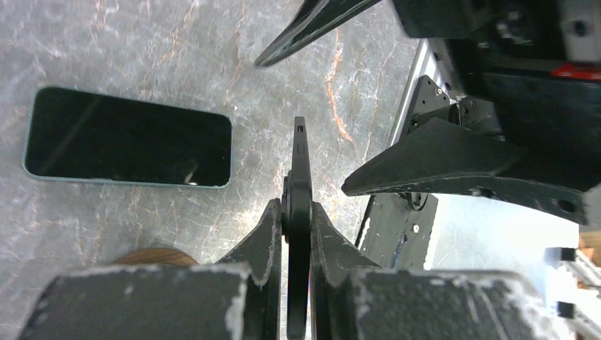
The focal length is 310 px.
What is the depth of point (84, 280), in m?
0.035
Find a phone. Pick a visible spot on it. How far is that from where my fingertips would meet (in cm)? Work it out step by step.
Where the fingertips would meet: pixel (301, 209), depth ≈ 14.9 cm
Phone: pixel (105, 138), depth ≈ 23.7 cm
Forward = object depth - fingertip depth = 23.7 - 14.9 = 8.8 cm
Right of the fingertips ≈ -15.4 cm
Down from the fingertips ≈ -4.4 cm
Distance = √(forward² + right² + down²) = √(8.8² + (-15.4)² + (-4.4)²) = 18.3 cm
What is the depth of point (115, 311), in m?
0.032
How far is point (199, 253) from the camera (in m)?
0.267
